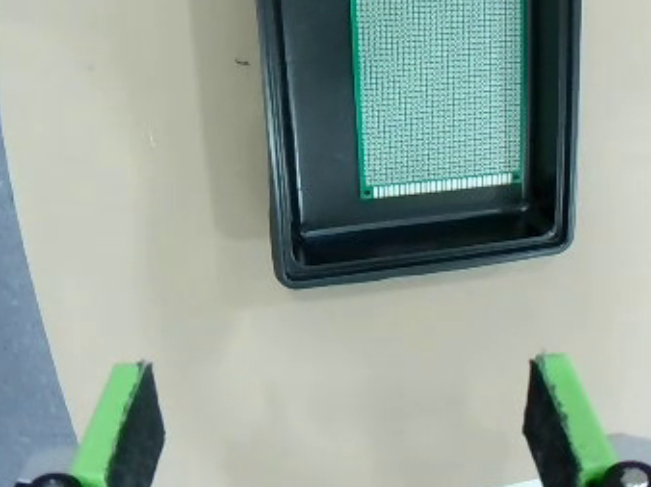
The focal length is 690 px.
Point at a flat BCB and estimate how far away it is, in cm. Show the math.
Location: (436, 66)
Opposite edges: (354, 68), (525, 60)
Apparent size = sqrt((525 - 354)**2 + (68 - 60)**2) = 171 px
Real size ~ 8.0 cm
Distance from the camera = focal length * real size / apparent size = 690 * 8.0 / 171 = 32.3 cm
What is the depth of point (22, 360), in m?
1.270
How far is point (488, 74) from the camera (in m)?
0.311
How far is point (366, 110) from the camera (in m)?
0.308
